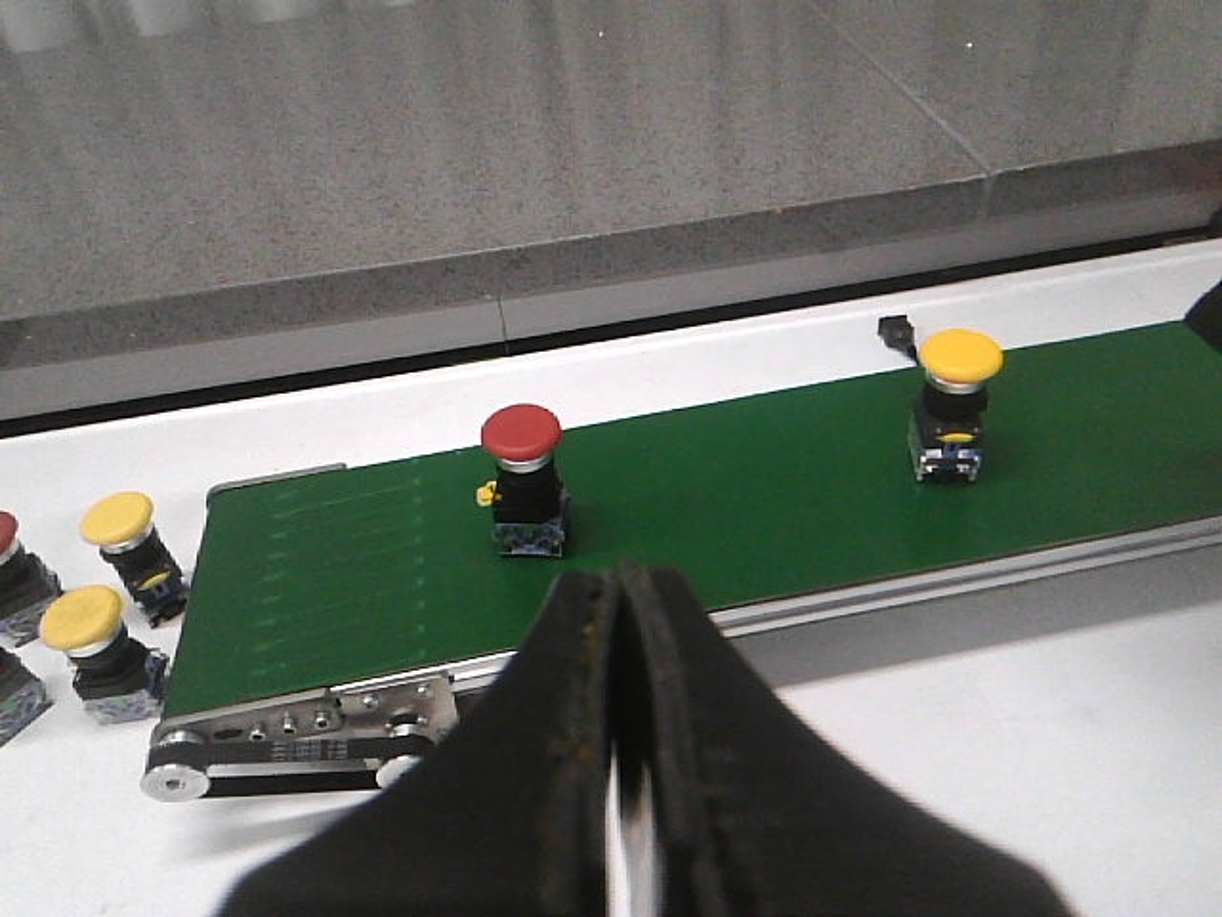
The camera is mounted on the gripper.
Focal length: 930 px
With x set to the yellow button at column 117, row 516's center column, would img[:, x:] contain the red button at column 524, row 430's center?
Answer:
Yes.
Using column numbers that increase to the right, is the column of the red button at column 524, row 430 the smaller number compared with the yellow button at column 117, row 516?
Answer:
No.
